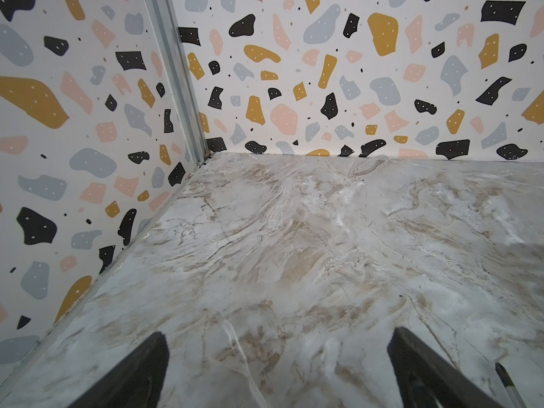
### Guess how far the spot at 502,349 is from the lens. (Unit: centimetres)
17.2

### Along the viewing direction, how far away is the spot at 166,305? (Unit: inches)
9.1

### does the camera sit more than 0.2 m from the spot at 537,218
yep

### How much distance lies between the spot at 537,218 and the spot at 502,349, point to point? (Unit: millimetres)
209

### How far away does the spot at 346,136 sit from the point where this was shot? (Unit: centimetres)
46.9

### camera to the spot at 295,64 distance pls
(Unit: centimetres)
42.0

